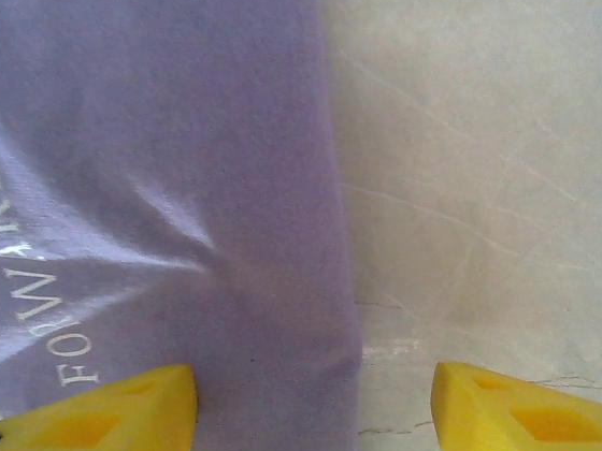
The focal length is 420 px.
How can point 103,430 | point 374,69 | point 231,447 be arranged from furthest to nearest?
point 231,447
point 374,69
point 103,430

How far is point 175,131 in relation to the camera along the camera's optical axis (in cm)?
9.4

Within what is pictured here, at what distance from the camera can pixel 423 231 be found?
0.332 feet

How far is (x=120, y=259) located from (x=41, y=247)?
20 millimetres

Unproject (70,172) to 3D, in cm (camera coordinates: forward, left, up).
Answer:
(9.7, 5.3, 1.2)

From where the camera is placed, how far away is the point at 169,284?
4.04 inches

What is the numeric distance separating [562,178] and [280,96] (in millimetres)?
66

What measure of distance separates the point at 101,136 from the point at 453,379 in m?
0.090

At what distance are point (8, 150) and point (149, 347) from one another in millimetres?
57

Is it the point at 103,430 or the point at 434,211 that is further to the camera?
the point at 434,211

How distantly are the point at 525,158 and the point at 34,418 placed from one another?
108 mm

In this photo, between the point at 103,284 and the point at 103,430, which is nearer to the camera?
the point at 103,430

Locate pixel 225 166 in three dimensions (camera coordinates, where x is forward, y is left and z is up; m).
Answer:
(0.095, 0.017, 0.013)

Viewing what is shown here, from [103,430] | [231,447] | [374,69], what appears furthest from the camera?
[231,447]

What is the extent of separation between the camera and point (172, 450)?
0.265 feet

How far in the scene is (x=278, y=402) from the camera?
11.0 centimetres

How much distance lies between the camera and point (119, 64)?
0.092m

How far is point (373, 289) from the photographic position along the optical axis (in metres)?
0.107

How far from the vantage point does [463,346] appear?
0.108 m

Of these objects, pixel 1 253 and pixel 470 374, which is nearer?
pixel 470 374

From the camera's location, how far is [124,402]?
0.074 meters

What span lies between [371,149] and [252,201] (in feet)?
0.098

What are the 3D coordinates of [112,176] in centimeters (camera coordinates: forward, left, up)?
(9.7, 4.3, 1.1)
